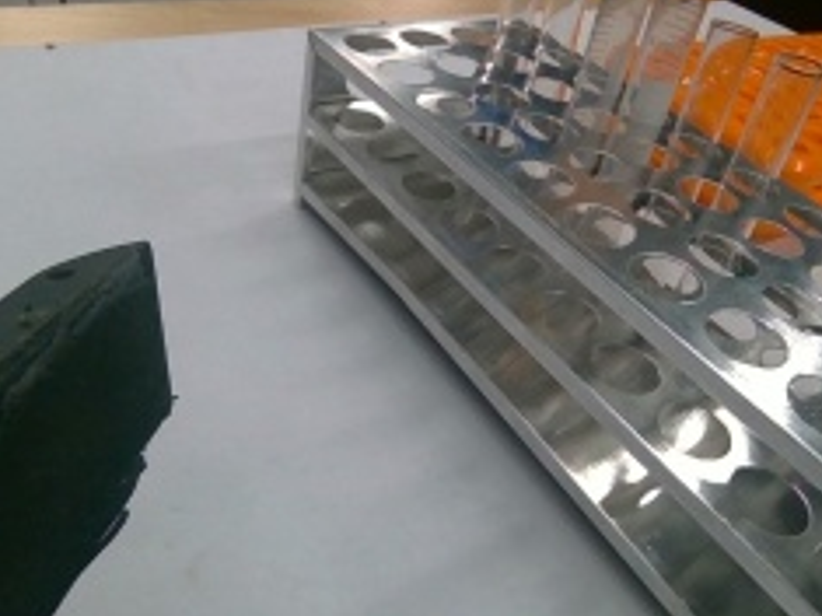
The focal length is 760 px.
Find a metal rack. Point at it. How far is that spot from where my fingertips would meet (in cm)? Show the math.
Where the fingertips would meet: pixel (524, 269), depth ≈ 11.2 cm
Metal rack: pixel (676, 334), depth ≈ 16.5 cm
Forward = object depth − fingertip depth = 16.5 − 11.2 = 5.3 cm
Right of the fingertips ≈ 3.8 cm
Down from the fingertips ≈ 1.5 cm
Straight-line distance = √(forward² + right² + down²) = √(5.3² + 3.8² + 1.5²) = 6.7 cm
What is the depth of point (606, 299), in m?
0.177
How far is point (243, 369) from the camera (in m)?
0.228
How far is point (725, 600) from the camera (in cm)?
17.6
